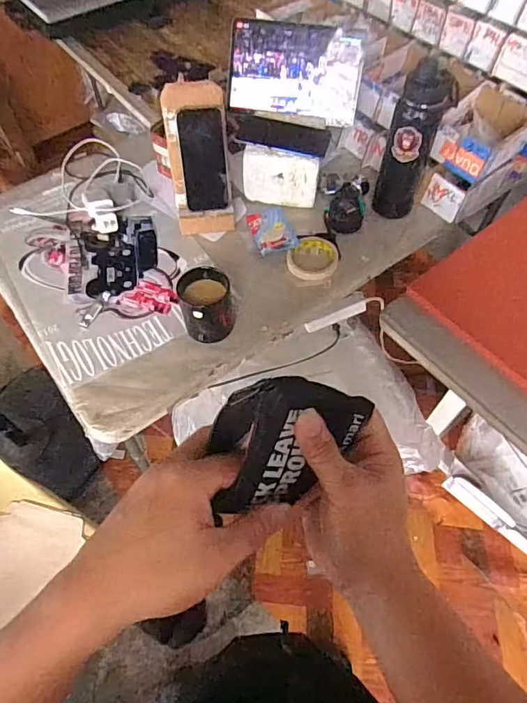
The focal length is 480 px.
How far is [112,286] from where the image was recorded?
0.878 metres

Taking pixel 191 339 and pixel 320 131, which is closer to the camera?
pixel 191 339

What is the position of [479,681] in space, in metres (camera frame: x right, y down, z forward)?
(0.135, 0.206, 0.296)

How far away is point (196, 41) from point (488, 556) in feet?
5.852

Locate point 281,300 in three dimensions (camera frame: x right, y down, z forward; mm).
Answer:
(32, -90, 847)

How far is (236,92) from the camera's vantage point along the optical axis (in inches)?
38.01

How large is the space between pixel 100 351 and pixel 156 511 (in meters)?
0.571

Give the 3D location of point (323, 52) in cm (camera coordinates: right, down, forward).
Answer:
(11.7, -58.1, 92.4)

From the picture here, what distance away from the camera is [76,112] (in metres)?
2.220

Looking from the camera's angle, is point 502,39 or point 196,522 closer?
point 196,522

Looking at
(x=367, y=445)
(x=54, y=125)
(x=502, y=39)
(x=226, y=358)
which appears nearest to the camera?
(x=367, y=445)

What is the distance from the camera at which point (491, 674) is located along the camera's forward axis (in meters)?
0.298

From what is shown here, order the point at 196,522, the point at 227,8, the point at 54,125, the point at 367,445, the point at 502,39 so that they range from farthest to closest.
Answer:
the point at 54,125 → the point at 227,8 → the point at 502,39 → the point at 367,445 → the point at 196,522

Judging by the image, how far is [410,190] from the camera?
0.951m

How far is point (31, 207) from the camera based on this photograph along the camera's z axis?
969 mm

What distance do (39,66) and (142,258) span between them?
167.4cm

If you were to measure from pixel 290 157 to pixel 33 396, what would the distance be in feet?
4.264

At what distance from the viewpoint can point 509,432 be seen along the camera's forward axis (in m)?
0.612

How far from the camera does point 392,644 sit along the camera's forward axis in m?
0.309

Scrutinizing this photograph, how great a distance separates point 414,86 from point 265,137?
1.088ft

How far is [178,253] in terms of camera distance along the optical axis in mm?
919

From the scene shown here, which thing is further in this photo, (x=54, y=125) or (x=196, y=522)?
(x=54, y=125)
